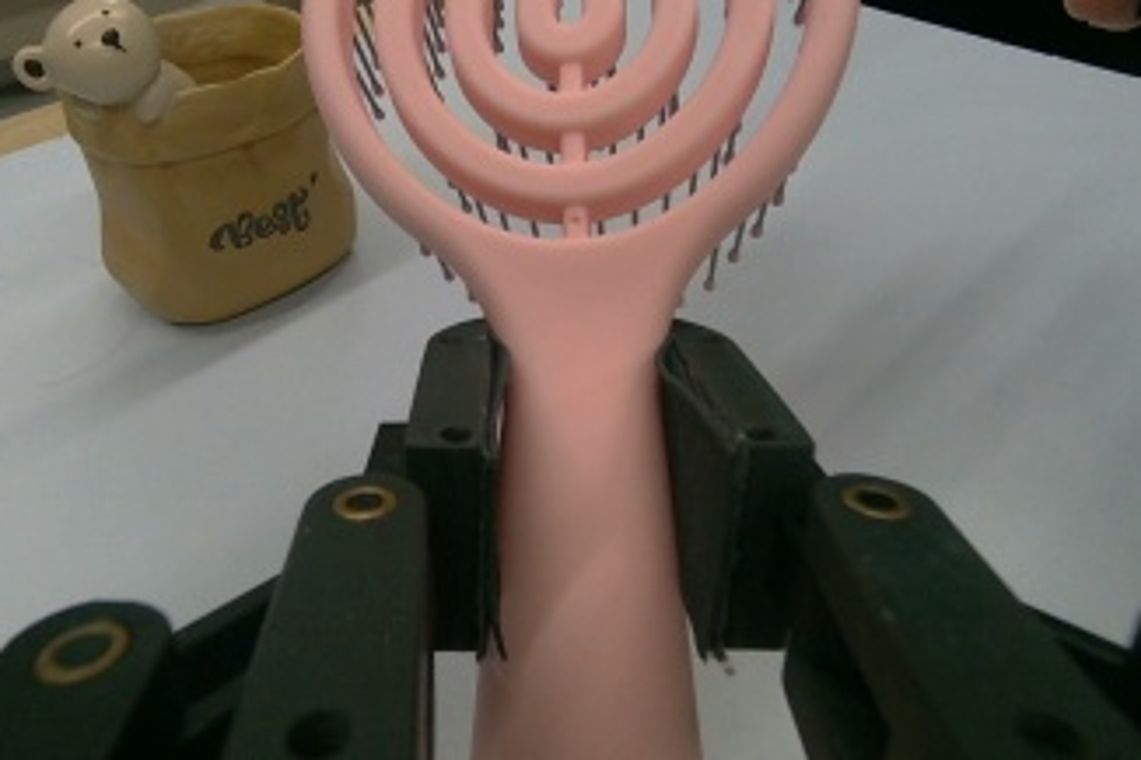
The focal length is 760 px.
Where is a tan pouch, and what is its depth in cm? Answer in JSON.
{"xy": [222, 187], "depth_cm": 22.2}
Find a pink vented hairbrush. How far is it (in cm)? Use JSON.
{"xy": [610, 173], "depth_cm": 8.6}
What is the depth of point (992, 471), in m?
0.196
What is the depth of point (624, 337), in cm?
8.4
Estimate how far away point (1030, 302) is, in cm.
24.2
